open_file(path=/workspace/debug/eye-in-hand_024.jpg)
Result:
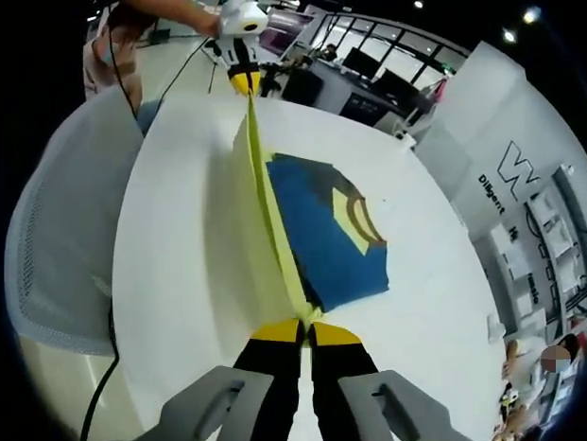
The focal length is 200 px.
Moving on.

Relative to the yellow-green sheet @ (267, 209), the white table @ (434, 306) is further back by 19.7 cm.
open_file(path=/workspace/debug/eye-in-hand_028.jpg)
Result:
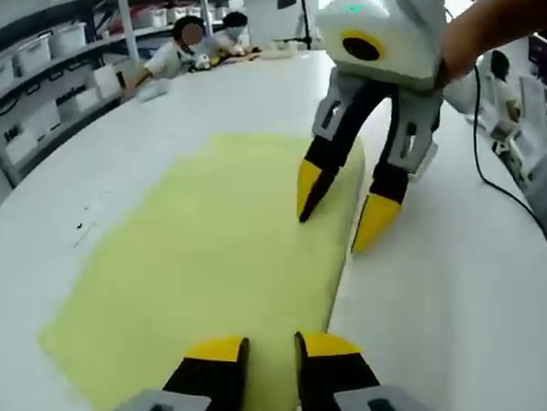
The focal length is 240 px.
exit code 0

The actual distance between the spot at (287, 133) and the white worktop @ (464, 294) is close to 29.3 cm.
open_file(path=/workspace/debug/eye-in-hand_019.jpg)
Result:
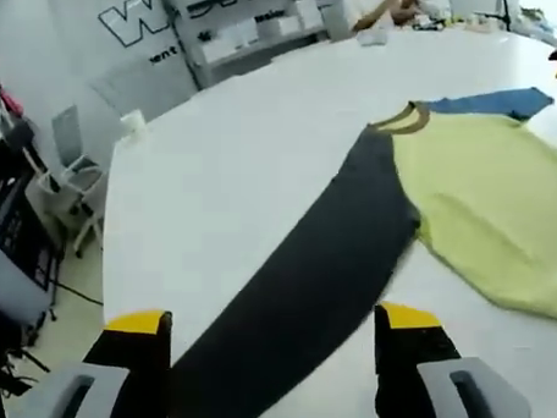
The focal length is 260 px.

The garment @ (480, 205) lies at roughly 23.2 cm from the camera.
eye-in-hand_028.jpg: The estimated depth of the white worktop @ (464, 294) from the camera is 13.0 cm.
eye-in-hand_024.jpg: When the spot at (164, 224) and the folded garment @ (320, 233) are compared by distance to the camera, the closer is the spot at (164, 224).
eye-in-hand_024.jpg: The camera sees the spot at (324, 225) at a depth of 36.0 cm.
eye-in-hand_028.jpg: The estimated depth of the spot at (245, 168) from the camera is 26.4 cm.
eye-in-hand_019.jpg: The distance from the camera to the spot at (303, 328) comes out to 20.5 cm.
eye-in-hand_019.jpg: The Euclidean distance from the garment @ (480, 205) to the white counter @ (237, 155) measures 38.2 cm.
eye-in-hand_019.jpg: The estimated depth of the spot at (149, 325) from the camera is 8.8 cm.
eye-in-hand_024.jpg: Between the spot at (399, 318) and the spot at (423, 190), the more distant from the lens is the spot at (423, 190).
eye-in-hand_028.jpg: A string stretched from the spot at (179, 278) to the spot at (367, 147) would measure 26.9 cm.
